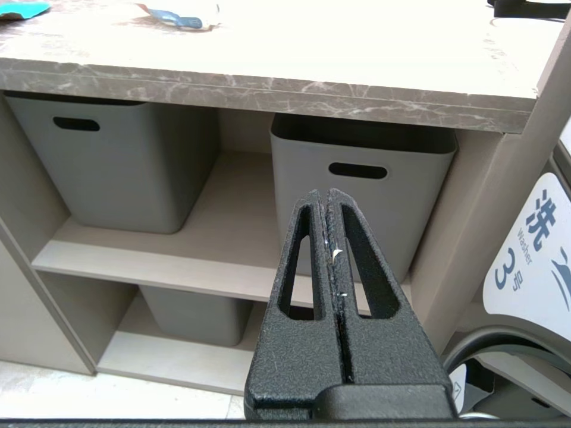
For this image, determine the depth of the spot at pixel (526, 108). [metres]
0.344 metres
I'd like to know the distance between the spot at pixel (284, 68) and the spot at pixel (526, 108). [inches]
9.0 inches
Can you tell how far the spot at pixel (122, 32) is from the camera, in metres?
0.461 metres
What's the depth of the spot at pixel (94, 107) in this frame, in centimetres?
59.3 centimetres
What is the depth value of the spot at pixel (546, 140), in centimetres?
35.7 centimetres
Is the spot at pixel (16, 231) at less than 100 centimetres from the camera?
yep
